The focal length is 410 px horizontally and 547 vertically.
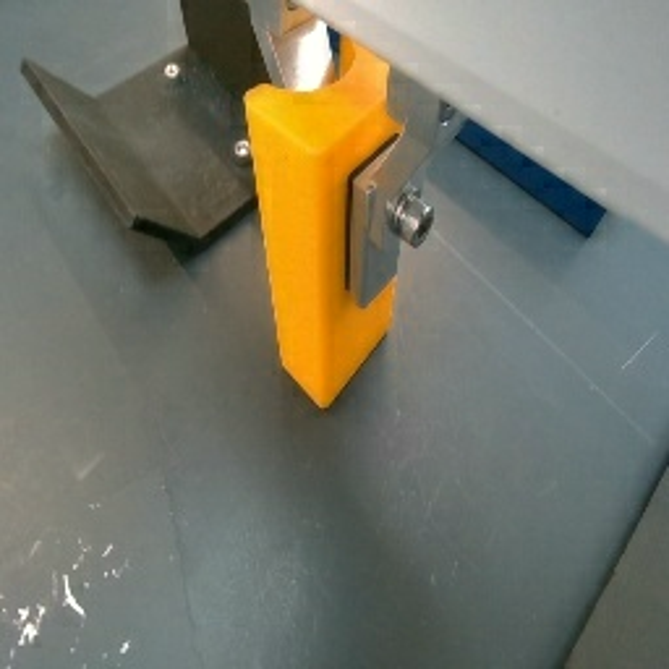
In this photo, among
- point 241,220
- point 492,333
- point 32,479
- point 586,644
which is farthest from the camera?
point 241,220

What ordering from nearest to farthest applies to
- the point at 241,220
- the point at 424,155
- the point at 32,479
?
1. the point at 424,155
2. the point at 32,479
3. the point at 241,220

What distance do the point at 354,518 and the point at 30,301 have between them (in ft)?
0.583

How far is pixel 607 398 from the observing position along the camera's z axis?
18.9 centimetres

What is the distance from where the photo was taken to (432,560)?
0.159 metres

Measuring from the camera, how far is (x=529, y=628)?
0.150m

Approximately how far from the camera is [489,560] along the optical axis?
0.522ft

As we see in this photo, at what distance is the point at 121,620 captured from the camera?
0.485 feet

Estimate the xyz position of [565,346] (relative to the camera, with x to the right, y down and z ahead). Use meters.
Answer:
(0.118, 0.004, 0.199)

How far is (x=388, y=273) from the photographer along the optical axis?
15.3 centimetres

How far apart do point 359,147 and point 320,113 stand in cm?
1.3

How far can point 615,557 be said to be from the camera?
0.527 ft

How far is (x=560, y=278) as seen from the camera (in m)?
0.216

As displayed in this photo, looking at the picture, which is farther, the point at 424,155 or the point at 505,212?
the point at 505,212

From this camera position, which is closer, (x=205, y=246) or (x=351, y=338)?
(x=351, y=338)

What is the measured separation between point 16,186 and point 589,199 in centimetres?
32.2

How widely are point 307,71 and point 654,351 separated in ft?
0.637

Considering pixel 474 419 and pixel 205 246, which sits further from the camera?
pixel 205 246

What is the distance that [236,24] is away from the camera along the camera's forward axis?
225mm

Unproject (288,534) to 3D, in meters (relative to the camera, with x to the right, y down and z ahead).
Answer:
(-0.015, 0.060, 0.161)

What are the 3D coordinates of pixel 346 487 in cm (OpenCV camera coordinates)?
(0.8, 4.8, 17.0)

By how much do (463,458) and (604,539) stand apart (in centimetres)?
5.9

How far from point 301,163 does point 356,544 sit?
110mm
